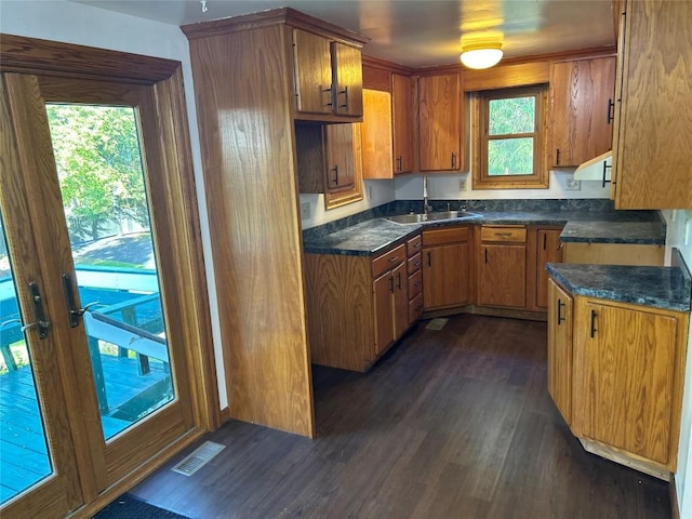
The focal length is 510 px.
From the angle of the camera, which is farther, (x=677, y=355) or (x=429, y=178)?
(x=429, y=178)

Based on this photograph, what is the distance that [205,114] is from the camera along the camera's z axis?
8.79 ft

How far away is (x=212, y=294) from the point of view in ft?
9.50

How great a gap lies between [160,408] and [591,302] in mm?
2235

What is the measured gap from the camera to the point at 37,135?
2059 mm

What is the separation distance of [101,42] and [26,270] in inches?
40.6

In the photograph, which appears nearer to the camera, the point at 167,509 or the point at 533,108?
the point at 167,509

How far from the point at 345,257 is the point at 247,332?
35.7 inches

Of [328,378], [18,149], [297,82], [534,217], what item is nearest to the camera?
[18,149]

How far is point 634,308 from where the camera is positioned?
221 cm

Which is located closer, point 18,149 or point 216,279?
point 18,149

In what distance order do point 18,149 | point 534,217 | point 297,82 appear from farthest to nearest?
point 534,217
point 297,82
point 18,149

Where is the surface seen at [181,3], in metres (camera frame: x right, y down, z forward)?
(-0.71, -1.10, 2.17)

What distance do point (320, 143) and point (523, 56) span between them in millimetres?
2070

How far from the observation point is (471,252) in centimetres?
456

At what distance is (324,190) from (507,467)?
6.47 ft

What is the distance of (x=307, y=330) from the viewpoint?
2711 millimetres

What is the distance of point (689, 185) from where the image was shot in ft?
6.19

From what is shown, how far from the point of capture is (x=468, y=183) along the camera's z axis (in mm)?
4910

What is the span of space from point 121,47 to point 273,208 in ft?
3.29

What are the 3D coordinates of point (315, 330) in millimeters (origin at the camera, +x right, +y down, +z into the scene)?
(-224, 514, 3674)

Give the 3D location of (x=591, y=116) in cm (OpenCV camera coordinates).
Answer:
(198, -115, 407)

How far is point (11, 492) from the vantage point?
203 centimetres
